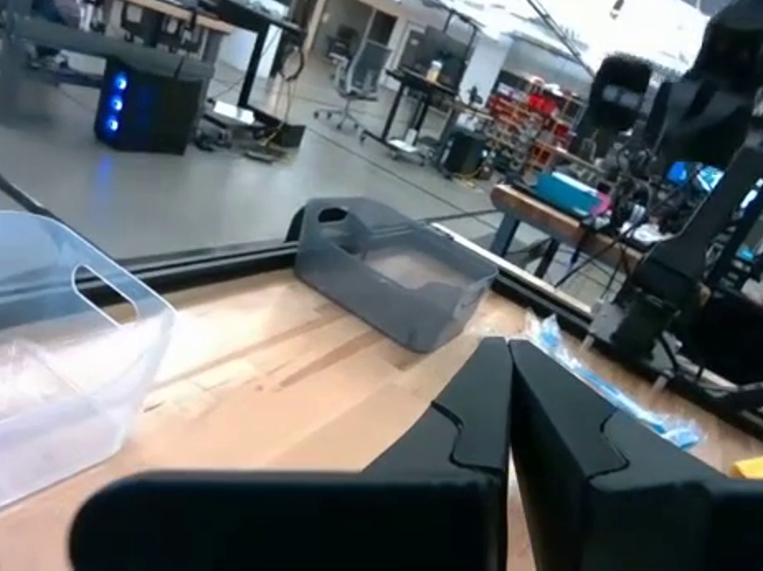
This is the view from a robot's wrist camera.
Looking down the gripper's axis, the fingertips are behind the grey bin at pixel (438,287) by 387 millimetres.
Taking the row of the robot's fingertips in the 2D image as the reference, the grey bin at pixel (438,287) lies above it.
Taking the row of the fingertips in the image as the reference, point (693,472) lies below it.
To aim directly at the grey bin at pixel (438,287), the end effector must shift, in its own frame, down.
